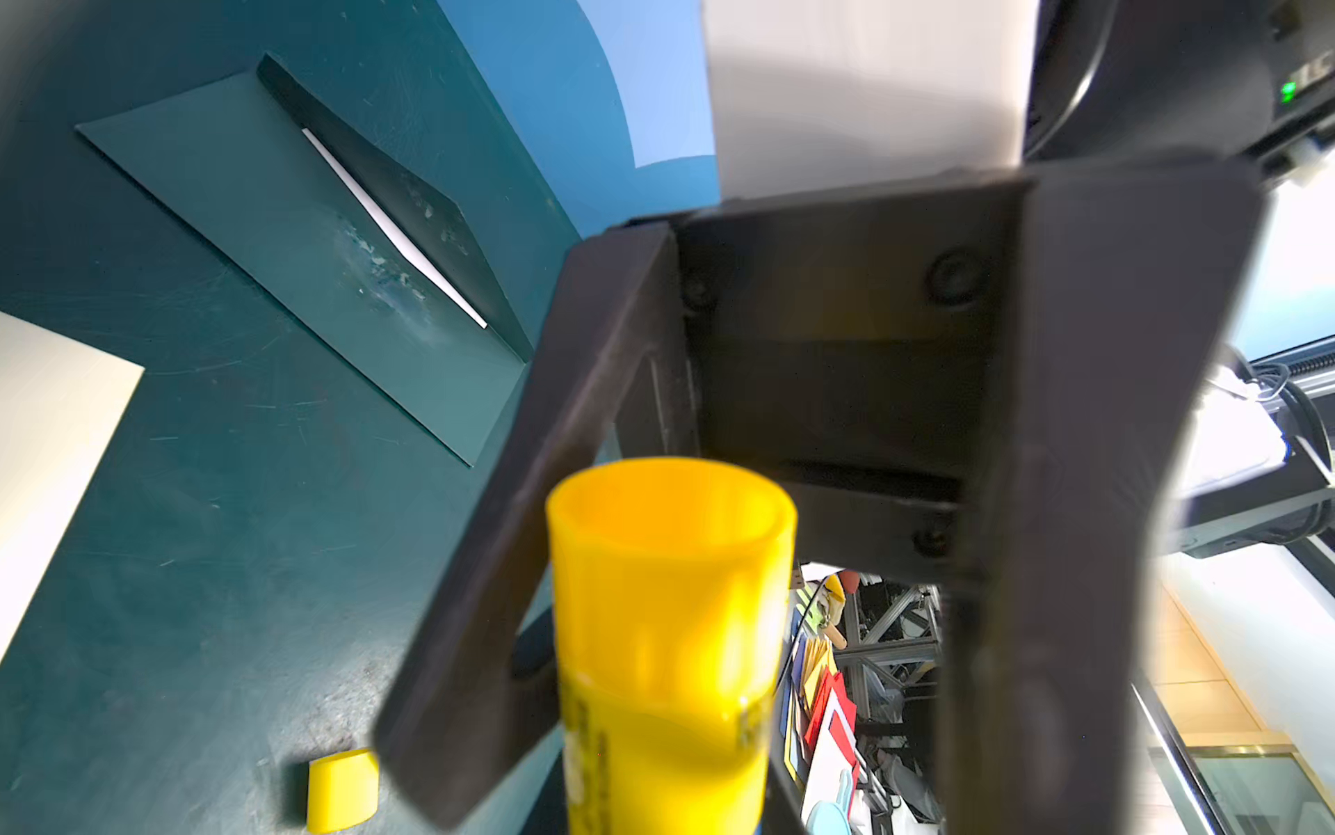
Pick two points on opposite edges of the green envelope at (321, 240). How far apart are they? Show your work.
Real size ≈ 11.0 cm
Edge pixels: (274, 296), (391, 159)
Size in pixels = √((391 - 274)² + (296 - 159)²) = 180 px
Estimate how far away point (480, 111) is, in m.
0.440
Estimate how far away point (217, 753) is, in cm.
18.1
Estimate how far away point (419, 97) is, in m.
0.377
